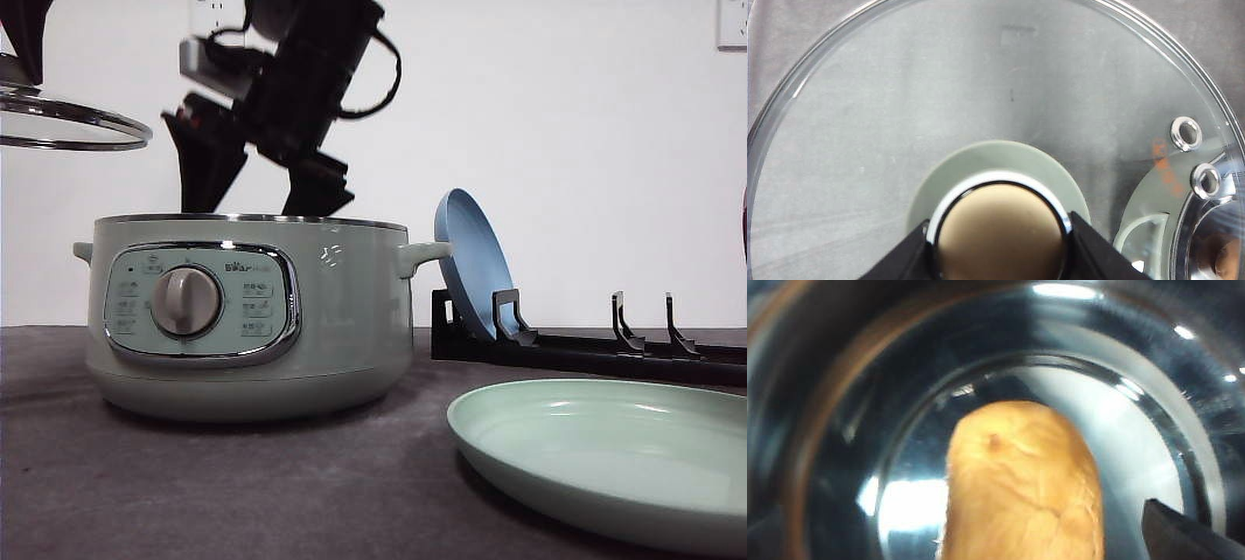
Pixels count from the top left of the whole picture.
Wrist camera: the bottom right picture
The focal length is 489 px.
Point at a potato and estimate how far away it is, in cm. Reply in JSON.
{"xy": [1020, 536], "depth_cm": 13.8}
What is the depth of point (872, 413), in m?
0.193
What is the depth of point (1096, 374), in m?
0.206
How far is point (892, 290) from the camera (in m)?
0.166
